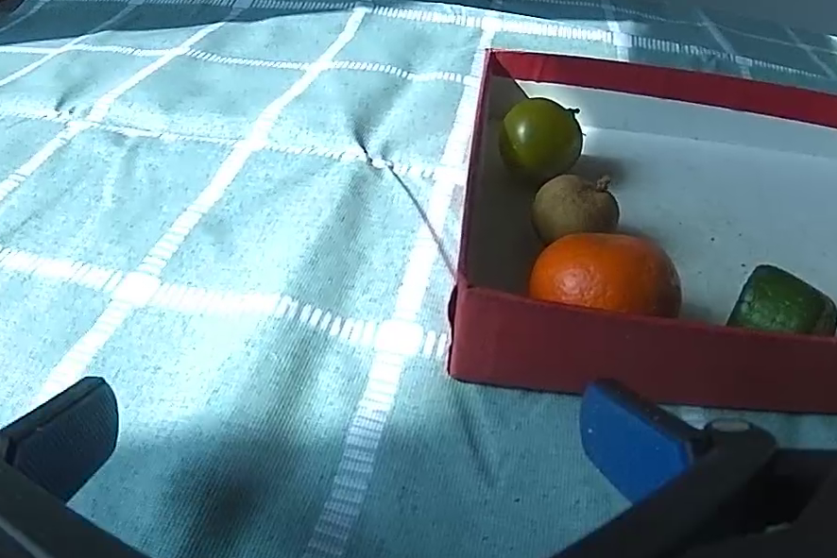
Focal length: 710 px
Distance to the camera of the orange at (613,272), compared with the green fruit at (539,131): closer.
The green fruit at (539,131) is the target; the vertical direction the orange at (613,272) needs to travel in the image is up.
